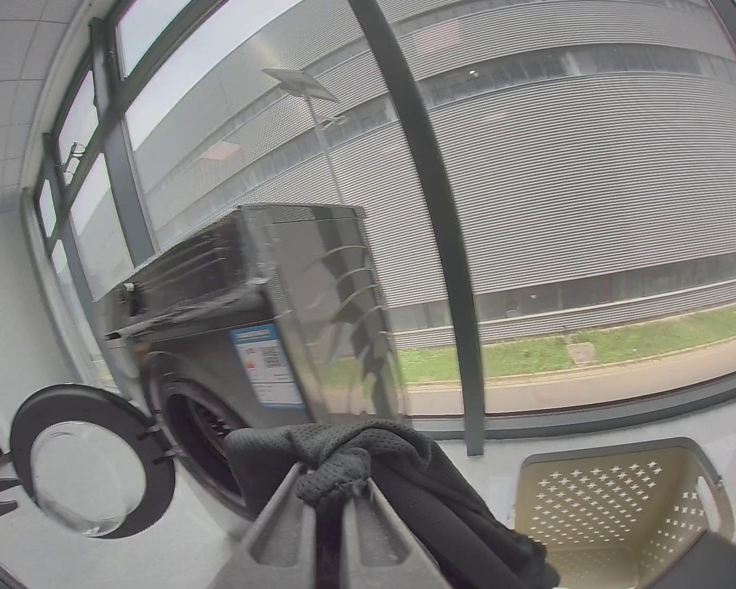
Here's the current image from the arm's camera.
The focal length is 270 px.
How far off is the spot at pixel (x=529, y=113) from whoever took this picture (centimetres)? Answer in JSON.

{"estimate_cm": 62.7}

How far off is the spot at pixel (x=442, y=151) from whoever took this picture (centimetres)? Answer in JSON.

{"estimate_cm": 72.0}

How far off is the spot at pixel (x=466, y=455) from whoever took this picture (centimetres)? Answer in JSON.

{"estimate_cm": 84.1}

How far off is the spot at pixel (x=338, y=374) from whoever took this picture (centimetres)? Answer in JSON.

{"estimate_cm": 36.7}

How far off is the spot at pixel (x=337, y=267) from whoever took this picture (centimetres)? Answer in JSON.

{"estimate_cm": 43.0}

